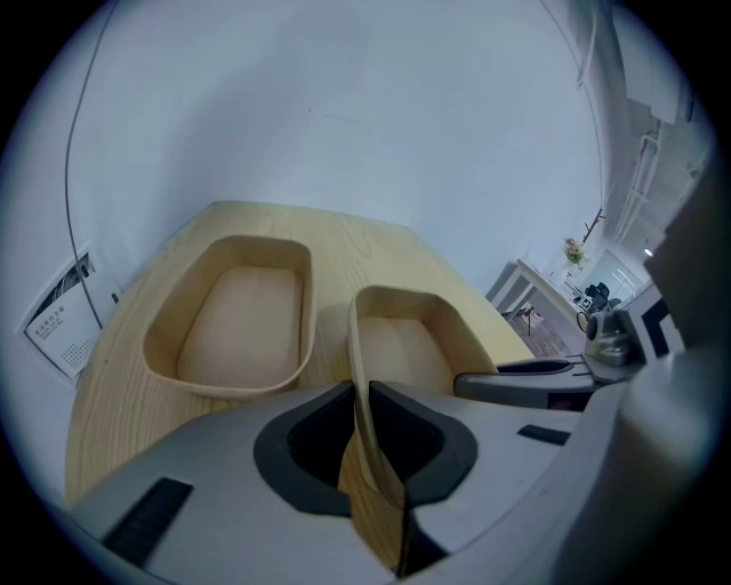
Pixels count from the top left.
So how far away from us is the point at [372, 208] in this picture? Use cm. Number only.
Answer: 48.9
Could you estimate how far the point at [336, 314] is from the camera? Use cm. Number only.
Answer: 18.5
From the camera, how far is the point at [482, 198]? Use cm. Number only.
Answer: 56.5
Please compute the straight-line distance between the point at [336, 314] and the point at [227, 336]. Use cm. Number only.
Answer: 10.8
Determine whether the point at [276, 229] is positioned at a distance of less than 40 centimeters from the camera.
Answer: yes
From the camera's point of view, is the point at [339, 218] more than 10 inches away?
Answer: yes
